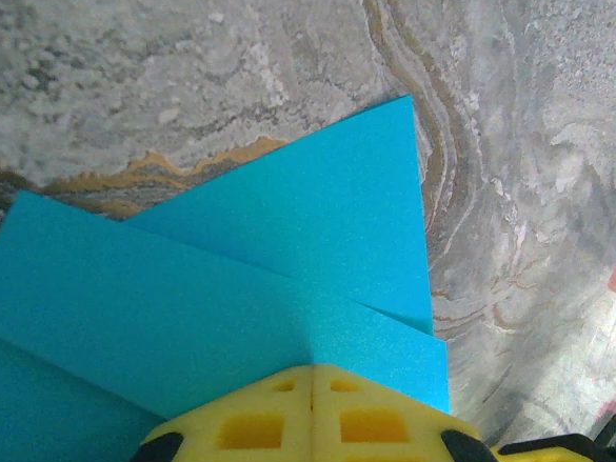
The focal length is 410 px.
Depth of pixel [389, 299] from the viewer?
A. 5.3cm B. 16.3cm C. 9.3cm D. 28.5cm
C
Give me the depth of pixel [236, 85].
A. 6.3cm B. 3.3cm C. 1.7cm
A
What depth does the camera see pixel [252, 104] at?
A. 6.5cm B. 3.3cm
A
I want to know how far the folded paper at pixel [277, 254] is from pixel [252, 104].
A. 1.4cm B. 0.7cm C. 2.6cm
C
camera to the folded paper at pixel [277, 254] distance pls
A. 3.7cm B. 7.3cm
B
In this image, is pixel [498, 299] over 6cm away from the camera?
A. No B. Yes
B
